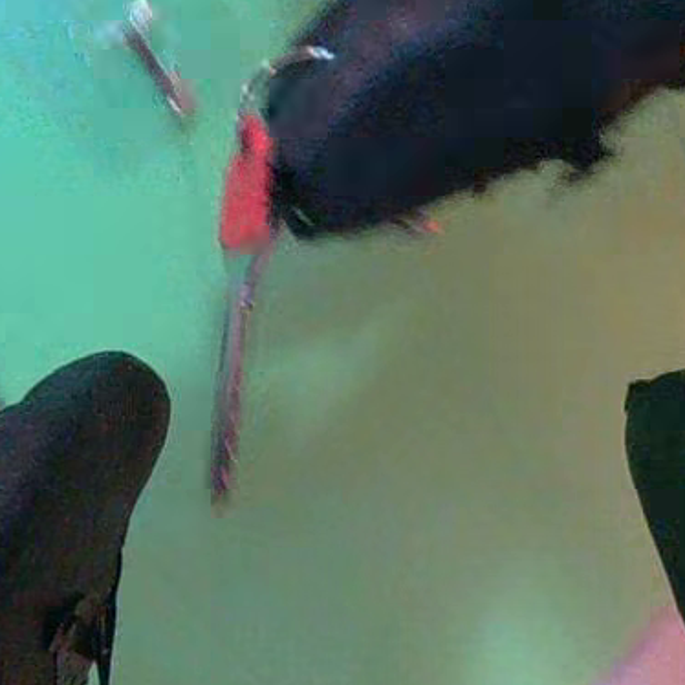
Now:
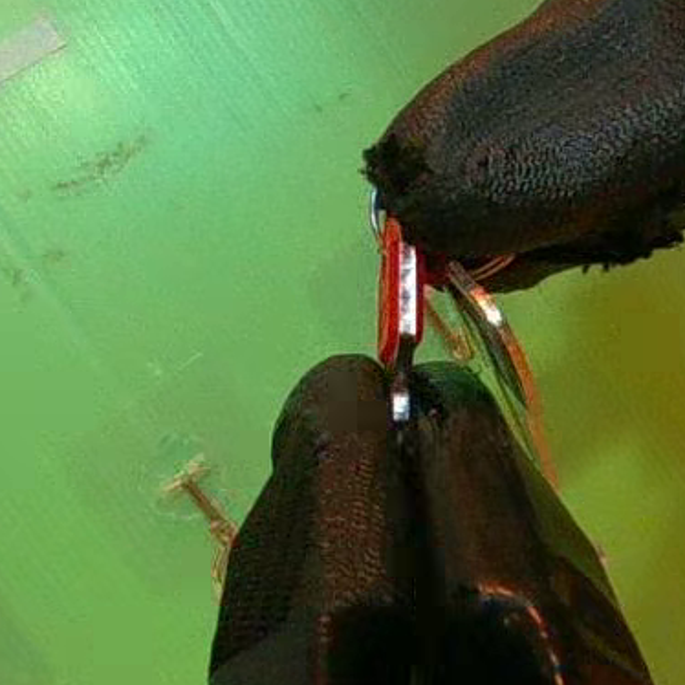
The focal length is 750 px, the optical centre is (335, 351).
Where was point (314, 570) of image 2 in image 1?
on the gripper
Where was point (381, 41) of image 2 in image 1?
out of view
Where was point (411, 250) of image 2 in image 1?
on the gripper
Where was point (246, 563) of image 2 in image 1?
on the gripper
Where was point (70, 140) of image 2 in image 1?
out of view
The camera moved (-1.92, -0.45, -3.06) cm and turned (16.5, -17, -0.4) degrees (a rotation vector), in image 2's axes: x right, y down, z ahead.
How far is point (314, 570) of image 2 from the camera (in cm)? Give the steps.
In image 1: it moves with the camera, so can't triangulate
Depth ~ 6.2 cm
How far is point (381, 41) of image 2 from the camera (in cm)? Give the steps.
In image 1: out of view, so can't triangulate
Depth ~ 21.8 cm
